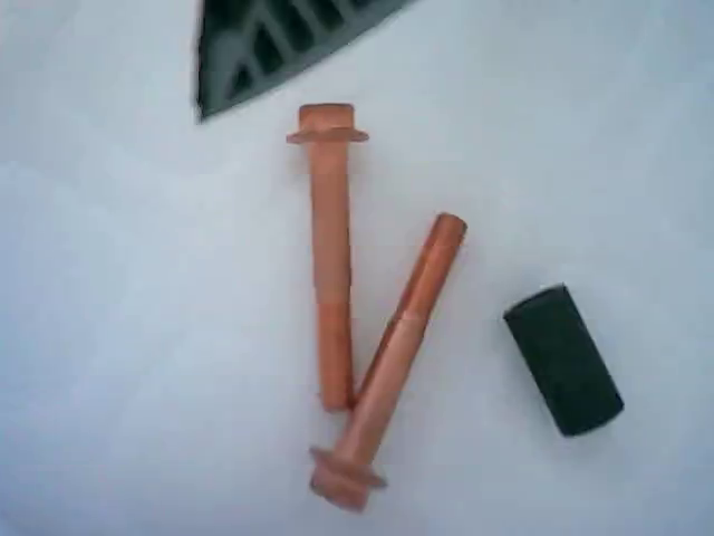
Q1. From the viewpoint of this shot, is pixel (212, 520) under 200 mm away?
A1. nope

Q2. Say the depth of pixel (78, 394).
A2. 28 cm

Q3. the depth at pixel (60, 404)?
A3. 28 cm

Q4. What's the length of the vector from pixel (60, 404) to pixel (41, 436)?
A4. 2 cm

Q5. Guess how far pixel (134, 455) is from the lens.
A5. 28 cm

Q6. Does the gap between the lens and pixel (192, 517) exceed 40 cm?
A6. nope

